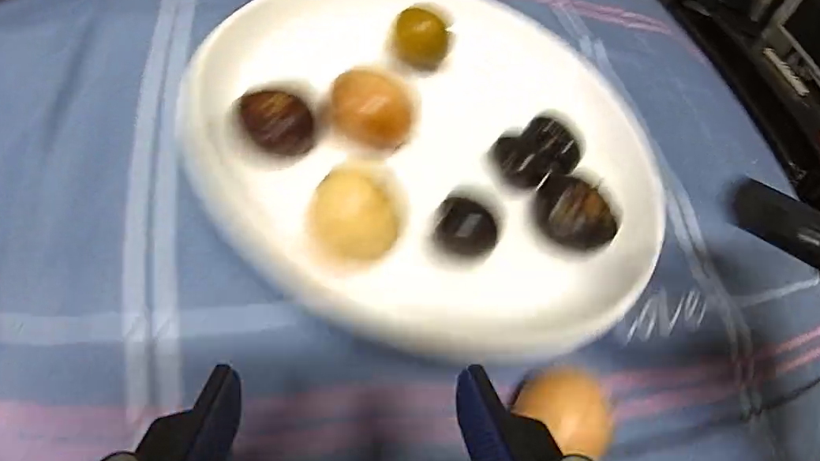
Question: Is the round dark fruit seen at (466, 230) too wide to fit in the gripper, which opens to 4 centimeters?
(A) Yes (B) No
Answer: B

Question: the spot where the round dark fruit seen at (466, 230) is: what camera-relative move (left/right, up/down, forward/back) gets the white plate seen at (533, 298) there?
(A) right: 4 centimeters, down: 3 centimeters and back: 2 centimeters (B) right: 4 centimeters, up: 3 centimeters and back: 2 centimeters (C) left: 4 centimeters, down: 3 centimeters and back: 2 centimeters (D) left: 4 centimeters, up: 3 centimeters and back: 2 centimeters
Answer: D

